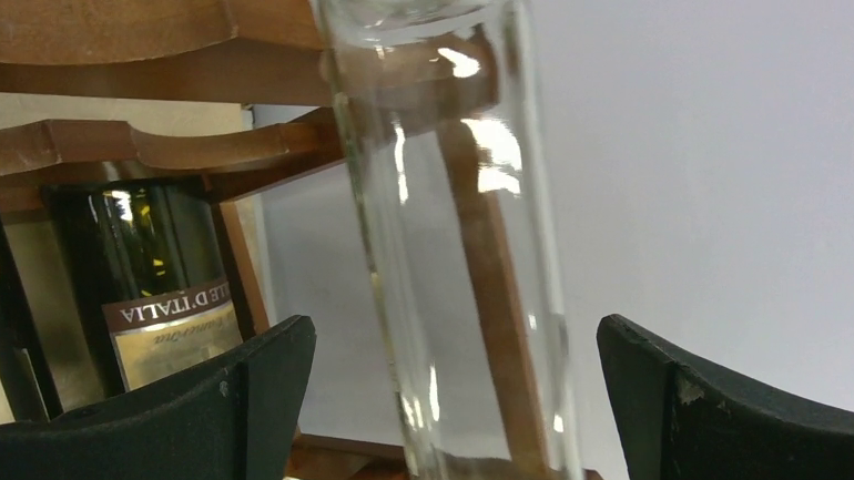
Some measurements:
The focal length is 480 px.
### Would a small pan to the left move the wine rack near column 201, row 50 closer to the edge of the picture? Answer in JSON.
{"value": "no"}

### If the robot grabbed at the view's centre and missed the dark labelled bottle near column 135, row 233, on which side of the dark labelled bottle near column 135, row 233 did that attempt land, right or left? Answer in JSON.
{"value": "right"}

